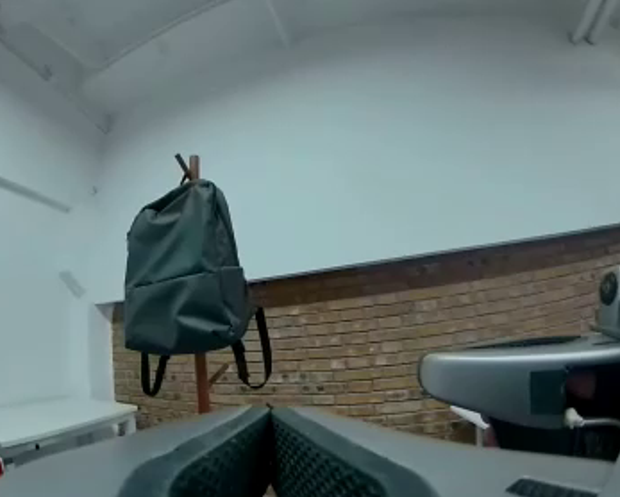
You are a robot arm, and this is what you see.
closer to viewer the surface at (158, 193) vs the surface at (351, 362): surface at (351, 362)
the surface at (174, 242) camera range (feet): 1.9
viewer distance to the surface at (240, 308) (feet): 1.9
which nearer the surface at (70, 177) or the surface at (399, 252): surface at (399, 252)
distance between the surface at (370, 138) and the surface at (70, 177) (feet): 7.0
